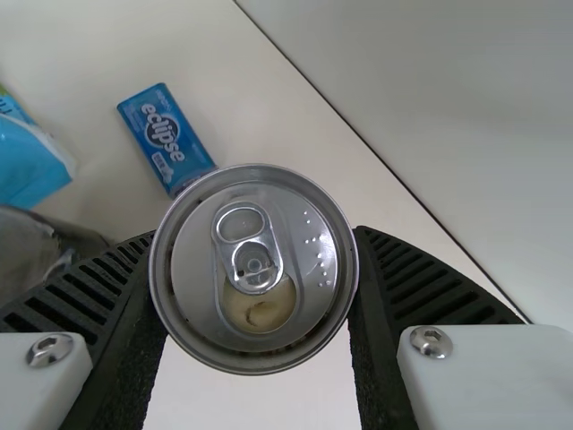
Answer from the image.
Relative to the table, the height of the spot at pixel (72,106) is 0.0 cm.
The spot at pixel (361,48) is 5.0 cm above the table.
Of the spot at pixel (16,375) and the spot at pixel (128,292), the spot at pixel (128,292) is lower.
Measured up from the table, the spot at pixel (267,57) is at 0.0 cm.
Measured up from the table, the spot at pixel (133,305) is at 17.2 cm.
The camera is 26.0 cm above the table.
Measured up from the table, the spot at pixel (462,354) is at 19.7 cm.
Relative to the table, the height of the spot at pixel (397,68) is 5.7 cm.
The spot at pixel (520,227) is 2.6 cm above the table.
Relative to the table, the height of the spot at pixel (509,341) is 19.7 cm.
